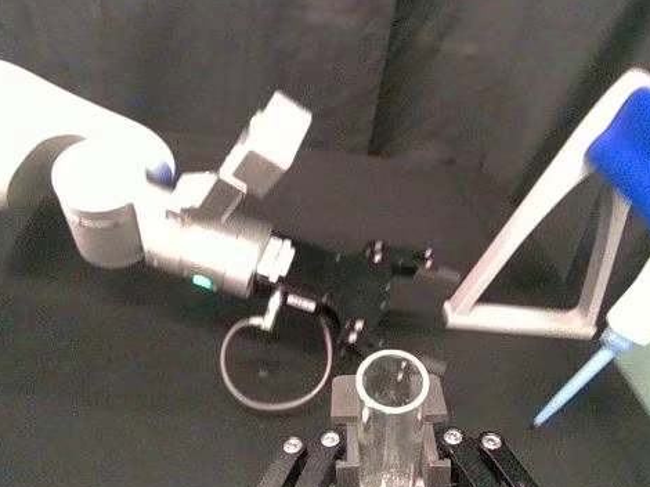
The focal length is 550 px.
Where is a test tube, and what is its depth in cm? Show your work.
Position in the image: (393, 377)
Edge pixels: (358, 426), (421, 426)
Size in the image = 421 - 358 = 63 px
Actual size ≈ 1.9 cm
Depth = focal length × actual size / size in the image = 550 × 1.9 / 63 = 16.6 cm
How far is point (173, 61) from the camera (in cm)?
74.1
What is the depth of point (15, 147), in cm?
37.8
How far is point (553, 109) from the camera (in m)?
0.799
